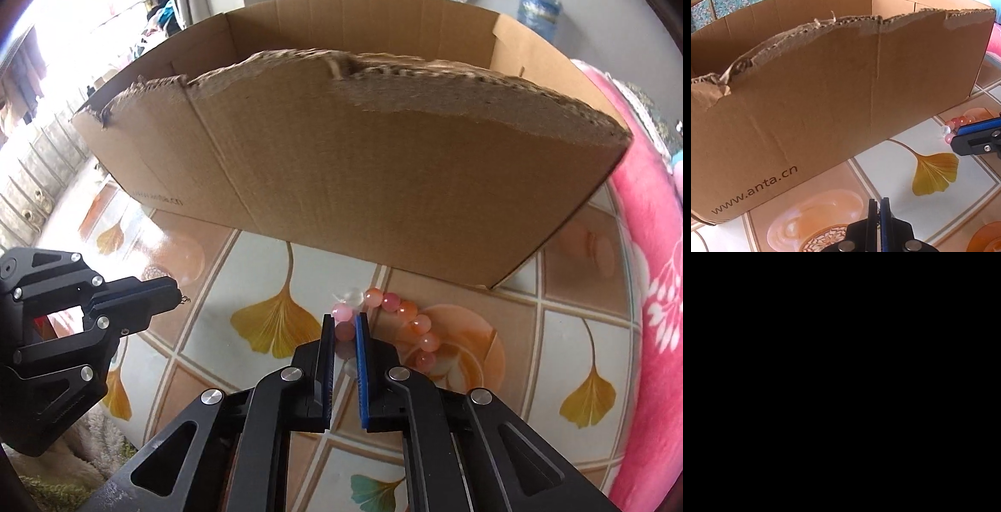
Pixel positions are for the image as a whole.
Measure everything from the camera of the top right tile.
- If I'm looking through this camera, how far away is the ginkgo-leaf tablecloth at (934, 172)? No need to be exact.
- About 0.15m.
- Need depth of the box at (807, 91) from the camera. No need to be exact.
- About 0.11m.
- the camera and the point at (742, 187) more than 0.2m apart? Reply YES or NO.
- NO.
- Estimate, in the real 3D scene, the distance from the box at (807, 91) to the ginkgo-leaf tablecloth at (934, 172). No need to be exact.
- About 0.11m.
